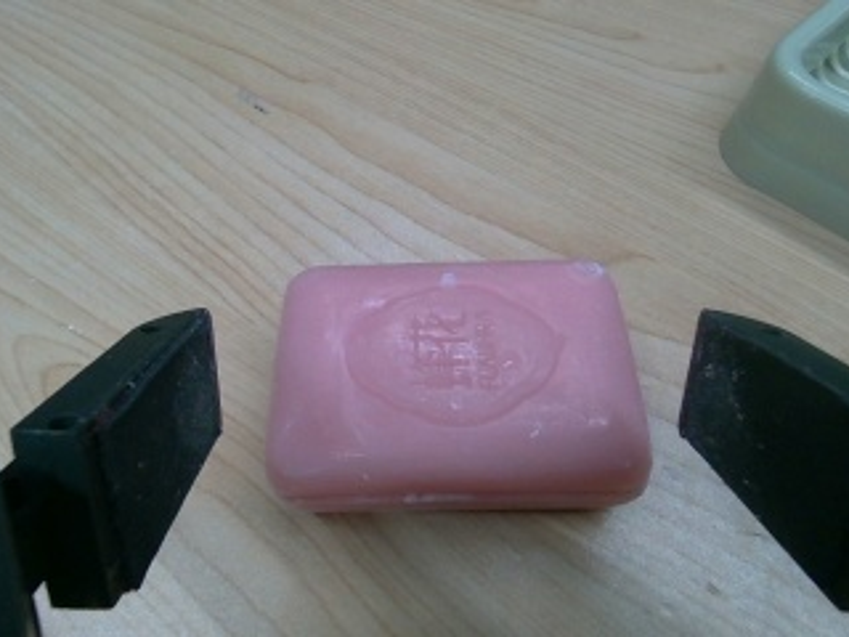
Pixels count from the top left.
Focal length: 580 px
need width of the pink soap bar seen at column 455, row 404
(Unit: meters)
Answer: Approx. 0.05 meters.
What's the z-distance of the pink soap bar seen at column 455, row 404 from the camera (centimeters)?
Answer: Approx. 11 centimeters.
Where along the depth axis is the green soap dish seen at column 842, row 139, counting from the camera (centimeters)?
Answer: Approx. 15 centimeters.
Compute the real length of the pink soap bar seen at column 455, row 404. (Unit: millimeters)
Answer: Approx. 74 millimeters.
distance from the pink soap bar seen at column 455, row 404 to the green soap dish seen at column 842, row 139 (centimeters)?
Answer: Approx. 13 centimeters.
